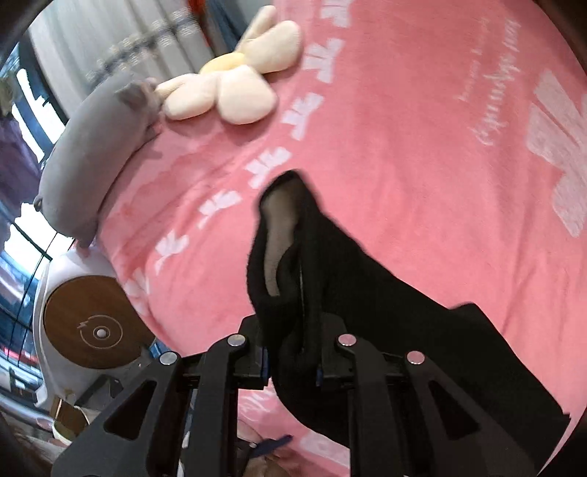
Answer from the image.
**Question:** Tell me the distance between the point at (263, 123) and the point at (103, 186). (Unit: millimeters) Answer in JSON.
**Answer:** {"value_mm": 423}

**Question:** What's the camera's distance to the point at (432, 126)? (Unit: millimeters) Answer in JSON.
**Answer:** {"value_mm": 288}

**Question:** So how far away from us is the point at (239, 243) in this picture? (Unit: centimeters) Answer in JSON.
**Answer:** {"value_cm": 39.2}

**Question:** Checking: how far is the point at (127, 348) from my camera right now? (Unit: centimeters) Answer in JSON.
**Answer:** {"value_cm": 63.0}

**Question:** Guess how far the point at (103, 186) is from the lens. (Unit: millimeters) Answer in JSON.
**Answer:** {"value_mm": 376}

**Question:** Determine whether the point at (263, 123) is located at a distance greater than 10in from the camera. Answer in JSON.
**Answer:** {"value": true}

